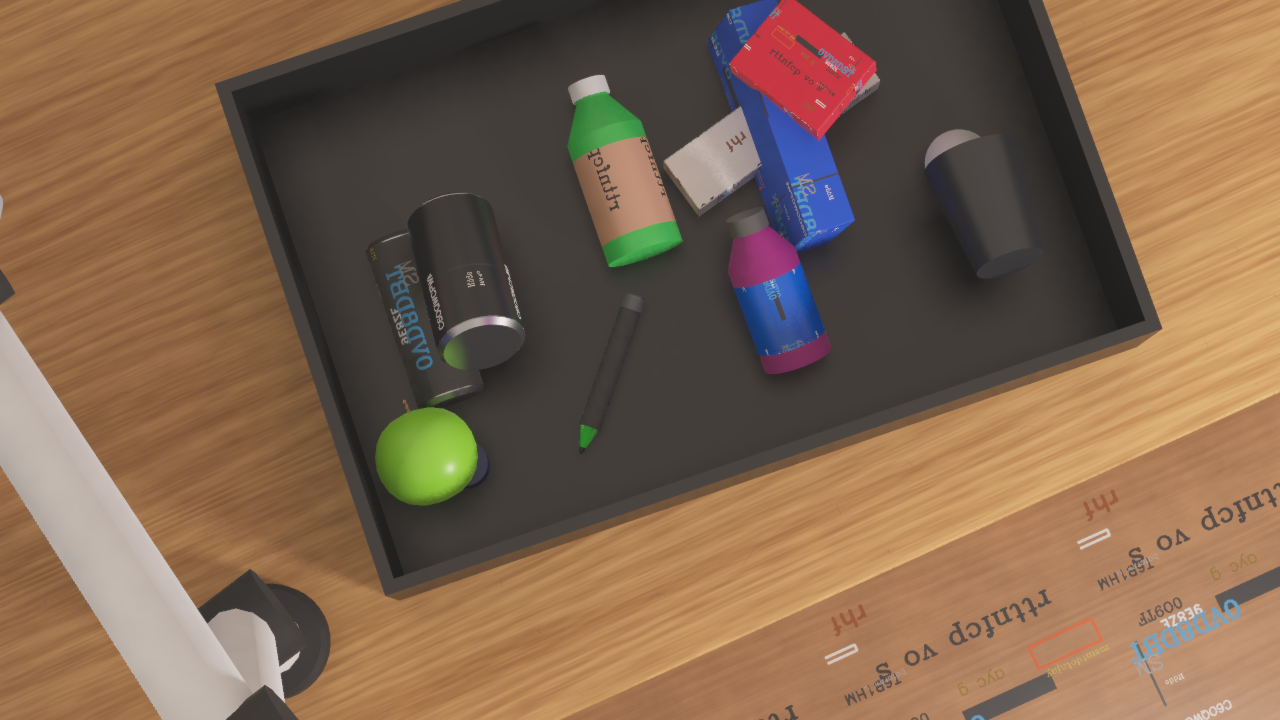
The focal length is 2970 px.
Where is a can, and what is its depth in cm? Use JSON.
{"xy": [465, 281], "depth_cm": 216.9}
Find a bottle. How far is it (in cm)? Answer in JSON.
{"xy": [619, 177], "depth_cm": 224.7}
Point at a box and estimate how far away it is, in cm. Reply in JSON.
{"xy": [803, 66], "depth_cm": 220.7}
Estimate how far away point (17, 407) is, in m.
1.794
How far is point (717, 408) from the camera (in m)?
2.288
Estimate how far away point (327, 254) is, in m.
2.303
